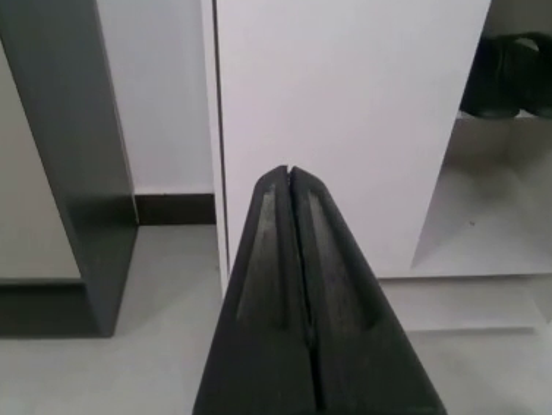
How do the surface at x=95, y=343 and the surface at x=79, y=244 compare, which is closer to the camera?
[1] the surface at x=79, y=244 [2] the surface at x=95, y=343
1

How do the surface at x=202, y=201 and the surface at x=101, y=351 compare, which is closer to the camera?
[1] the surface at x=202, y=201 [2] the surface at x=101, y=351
2

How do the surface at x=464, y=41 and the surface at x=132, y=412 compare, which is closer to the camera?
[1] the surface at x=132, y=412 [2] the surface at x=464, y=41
2

